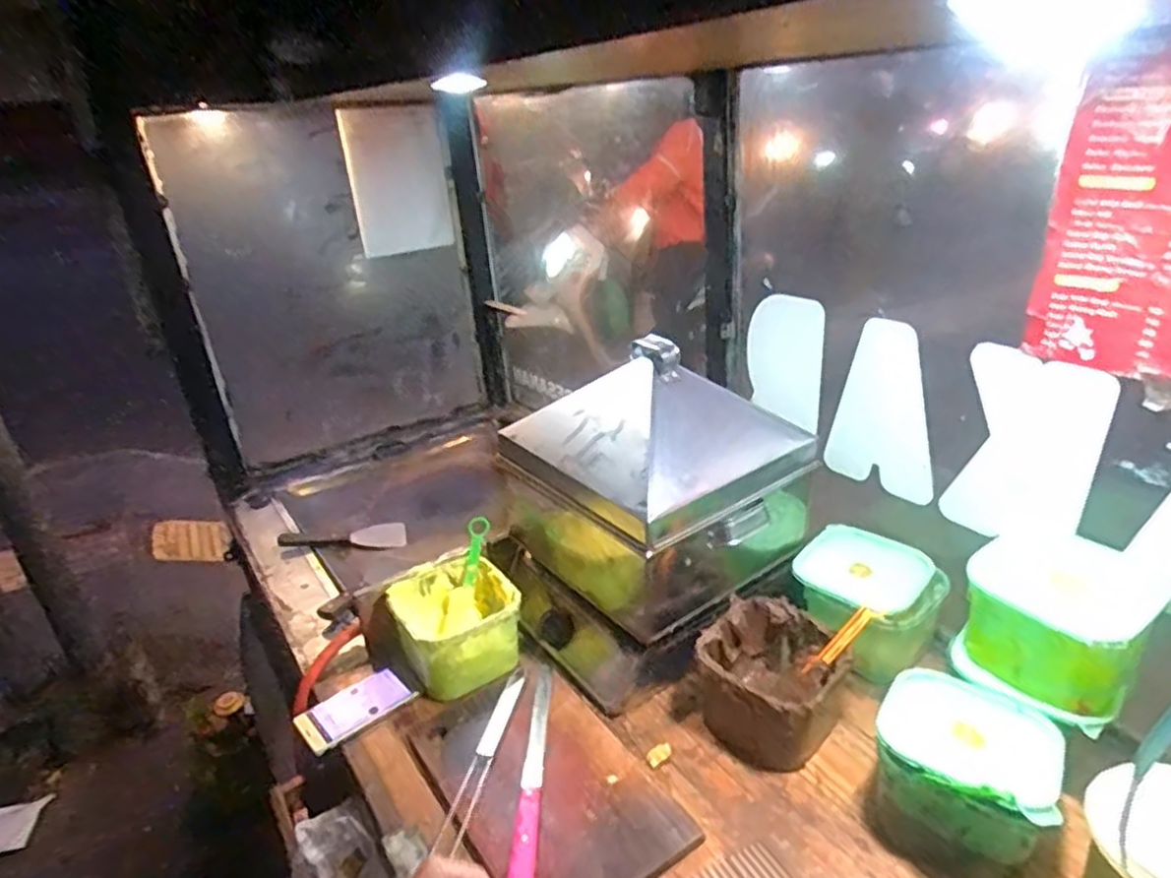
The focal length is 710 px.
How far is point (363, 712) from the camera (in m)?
0.852
